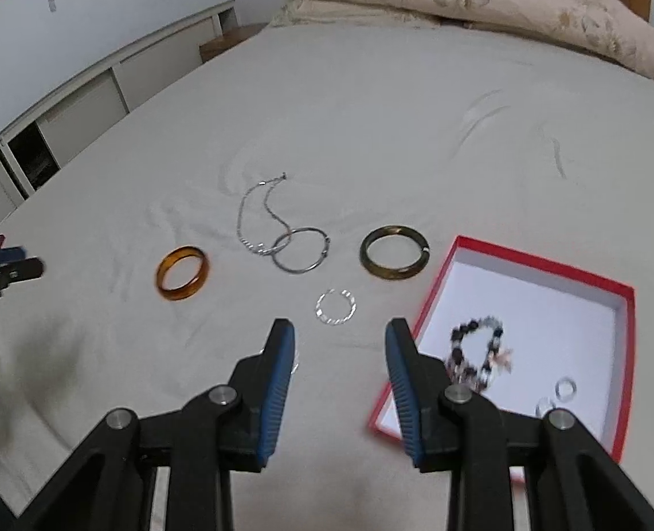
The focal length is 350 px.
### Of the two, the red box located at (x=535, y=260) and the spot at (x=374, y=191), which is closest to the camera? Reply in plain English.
Between the red box located at (x=535, y=260) and the spot at (x=374, y=191), the one that comes first in depth is the red box located at (x=535, y=260).

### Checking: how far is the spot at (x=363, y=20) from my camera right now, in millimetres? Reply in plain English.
The spot at (x=363, y=20) is at a depth of 1117 mm.

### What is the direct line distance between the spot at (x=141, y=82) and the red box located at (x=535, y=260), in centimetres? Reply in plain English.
Taking depth into account, the spot at (x=141, y=82) and the red box located at (x=535, y=260) are 181.3 cm apart.

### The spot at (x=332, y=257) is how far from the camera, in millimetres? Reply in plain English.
Along the camera's viewing axis, the spot at (x=332, y=257) is 394 mm out.

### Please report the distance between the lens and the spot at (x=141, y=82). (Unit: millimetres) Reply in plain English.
The range from the camera to the spot at (x=141, y=82) is 1397 mm.

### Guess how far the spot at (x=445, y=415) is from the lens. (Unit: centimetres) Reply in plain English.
The range from the camera to the spot at (x=445, y=415) is 7.5 cm.

